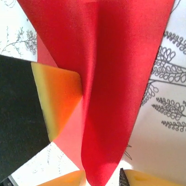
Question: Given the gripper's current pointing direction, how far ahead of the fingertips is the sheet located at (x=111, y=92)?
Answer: 1.3 centimeters

